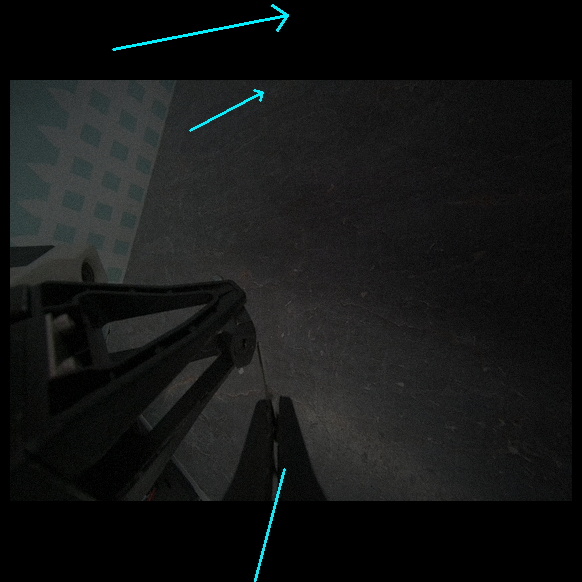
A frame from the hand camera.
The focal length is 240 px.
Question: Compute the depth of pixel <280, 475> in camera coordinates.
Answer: 6.2 cm

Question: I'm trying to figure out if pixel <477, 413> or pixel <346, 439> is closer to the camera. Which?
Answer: pixel <477, 413>

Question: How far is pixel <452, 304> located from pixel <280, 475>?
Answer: 18.8 cm

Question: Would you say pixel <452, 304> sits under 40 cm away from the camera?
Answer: yes

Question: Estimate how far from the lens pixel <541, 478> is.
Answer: 16.5 cm

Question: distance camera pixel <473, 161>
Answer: 19.6 cm

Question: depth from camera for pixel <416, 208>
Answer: 21.2 cm

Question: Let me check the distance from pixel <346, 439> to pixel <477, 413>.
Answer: 10.3 cm

